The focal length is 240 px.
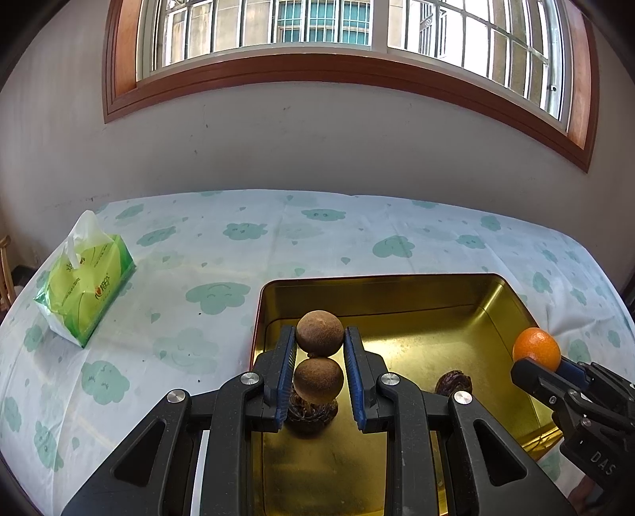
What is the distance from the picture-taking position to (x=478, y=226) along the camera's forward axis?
1.280 feet

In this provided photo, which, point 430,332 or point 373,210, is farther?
point 373,210

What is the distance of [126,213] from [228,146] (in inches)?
11.00

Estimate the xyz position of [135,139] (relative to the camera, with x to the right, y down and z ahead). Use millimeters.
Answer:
(-509, -359, 464)

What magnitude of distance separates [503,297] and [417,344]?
108 millimetres

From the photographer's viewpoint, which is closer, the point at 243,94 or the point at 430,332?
the point at 430,332

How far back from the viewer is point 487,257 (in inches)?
12.36

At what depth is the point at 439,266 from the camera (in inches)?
11.46

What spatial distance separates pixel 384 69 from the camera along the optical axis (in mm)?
365

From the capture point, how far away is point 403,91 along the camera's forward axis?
398mm

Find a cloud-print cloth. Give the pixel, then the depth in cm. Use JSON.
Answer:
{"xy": [222, 254], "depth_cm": 28.8}

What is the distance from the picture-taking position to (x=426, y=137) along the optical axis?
45.6 cm

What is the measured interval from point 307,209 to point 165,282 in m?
0.24

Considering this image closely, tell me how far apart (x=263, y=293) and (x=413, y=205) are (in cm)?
35.4

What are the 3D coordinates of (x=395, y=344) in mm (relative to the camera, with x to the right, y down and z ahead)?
(67, 66, 201)

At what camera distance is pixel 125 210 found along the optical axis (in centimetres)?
38.8

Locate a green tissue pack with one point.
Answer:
(85, 284)

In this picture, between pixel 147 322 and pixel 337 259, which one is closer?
pixel 147 322

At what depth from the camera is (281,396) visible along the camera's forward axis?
0.08m

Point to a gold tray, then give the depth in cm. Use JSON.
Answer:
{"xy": [397, 290], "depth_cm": 20.6}
